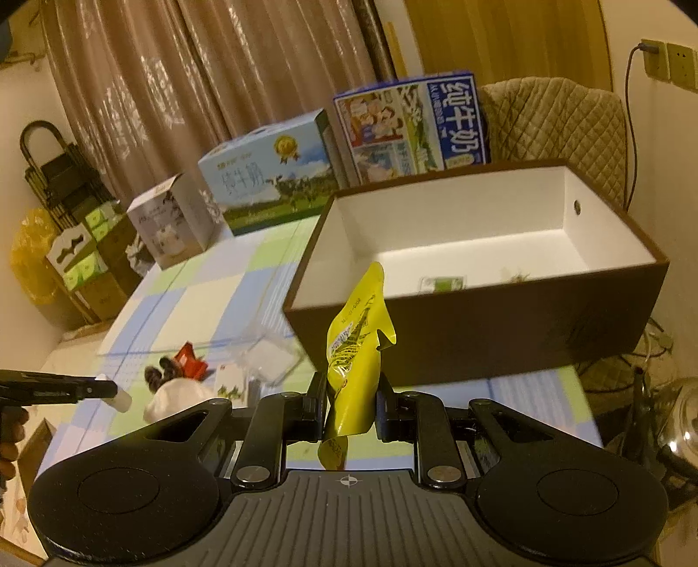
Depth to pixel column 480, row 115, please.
0.511 m.

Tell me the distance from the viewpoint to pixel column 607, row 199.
0.261 m.

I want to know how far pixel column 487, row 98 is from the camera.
0.517 m.

